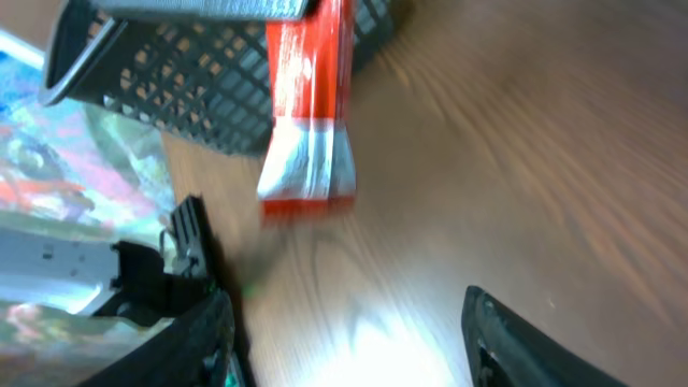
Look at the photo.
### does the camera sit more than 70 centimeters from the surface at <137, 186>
yes

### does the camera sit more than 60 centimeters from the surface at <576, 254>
no

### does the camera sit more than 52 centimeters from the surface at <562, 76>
no

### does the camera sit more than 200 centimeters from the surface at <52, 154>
no

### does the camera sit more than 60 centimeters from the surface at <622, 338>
no

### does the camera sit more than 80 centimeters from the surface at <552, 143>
no

